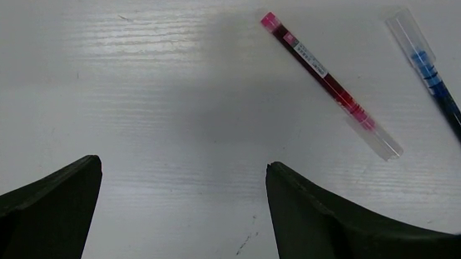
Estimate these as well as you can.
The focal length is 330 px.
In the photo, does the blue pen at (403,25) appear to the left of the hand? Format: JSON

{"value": false}

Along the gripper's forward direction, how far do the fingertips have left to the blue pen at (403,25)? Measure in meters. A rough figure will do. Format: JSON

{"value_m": 0.12}

